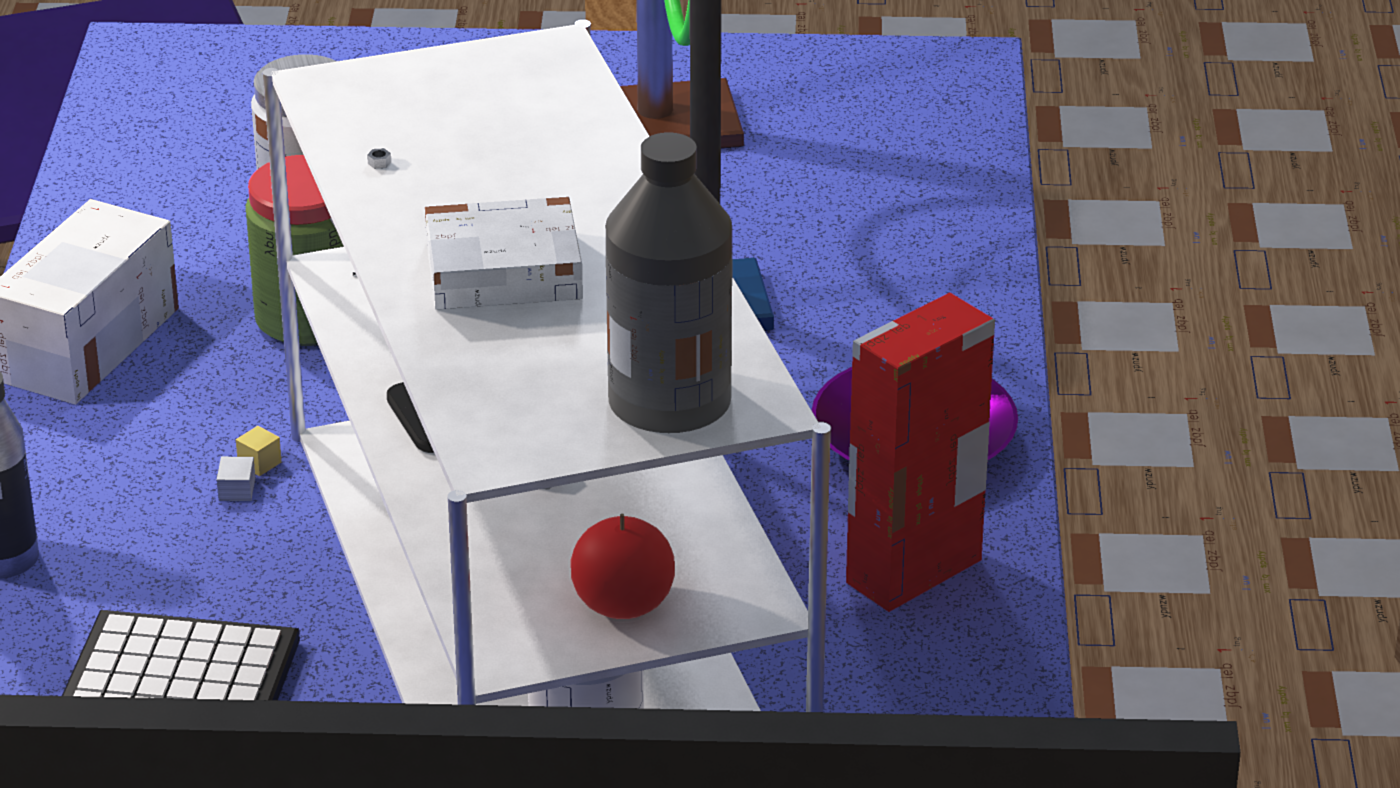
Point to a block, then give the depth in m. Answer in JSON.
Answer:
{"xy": [260, 449], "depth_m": 2.460}

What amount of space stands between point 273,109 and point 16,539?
1.064ft

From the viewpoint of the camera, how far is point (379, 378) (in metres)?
2.307

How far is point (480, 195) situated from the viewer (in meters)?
2.220

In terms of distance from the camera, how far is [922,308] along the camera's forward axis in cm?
229.3

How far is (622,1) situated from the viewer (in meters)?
3.568

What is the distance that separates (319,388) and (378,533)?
0.601 ft

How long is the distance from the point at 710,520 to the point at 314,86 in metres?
0.396

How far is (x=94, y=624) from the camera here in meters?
2.318

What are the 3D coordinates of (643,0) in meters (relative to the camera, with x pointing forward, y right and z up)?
(2.769, -0.043, 0.298)

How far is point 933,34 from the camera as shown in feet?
15.955

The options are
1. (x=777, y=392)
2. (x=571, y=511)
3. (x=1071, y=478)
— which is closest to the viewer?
(x=777, y=392)

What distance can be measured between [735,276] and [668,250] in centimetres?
69.4

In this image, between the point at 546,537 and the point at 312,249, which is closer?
the point at 546,537

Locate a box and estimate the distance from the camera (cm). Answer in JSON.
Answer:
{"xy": [503, 253], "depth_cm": 211.9}

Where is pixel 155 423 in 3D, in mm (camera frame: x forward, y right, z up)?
(2520, -375, -20)

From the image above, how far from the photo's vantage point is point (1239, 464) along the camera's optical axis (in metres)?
4.072

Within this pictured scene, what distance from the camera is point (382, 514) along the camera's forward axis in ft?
7.956

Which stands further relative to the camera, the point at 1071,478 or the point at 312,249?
the point at 1071,478
